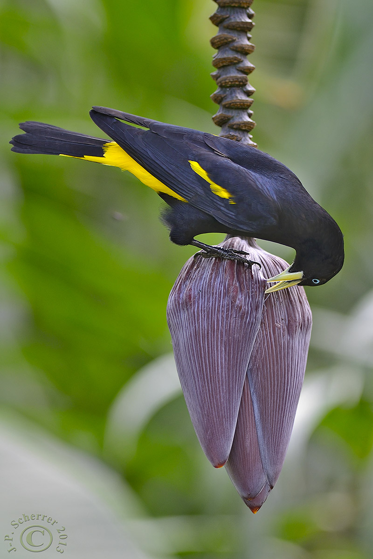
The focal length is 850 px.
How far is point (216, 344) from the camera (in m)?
0.548
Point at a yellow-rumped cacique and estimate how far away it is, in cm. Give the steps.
Location: (207, 187)
Edges: (24, 122), (341, 249)
Apparent size = sqrt((341 - 24)^2 + (249 - 122)^2) = 341 px
Physical size: about 24.9 cm
Depth = focal length * physical size / apparent size = 850 * 24.9 / 341 = 62.1 cm
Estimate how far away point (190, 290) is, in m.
0.565
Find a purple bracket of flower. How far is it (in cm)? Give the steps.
Location: (241, 362)
Edges: (227, 239), (254, 512)
Apparent size = sqrt((254 - 227)^2 + (512 - 239)^2) = 274 px
Physical size: about 18.1 cm
Depth = focal length * physical size / apparent size = 850 * 18.1 / 274 = 56.1 cm
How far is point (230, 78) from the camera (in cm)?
55.6
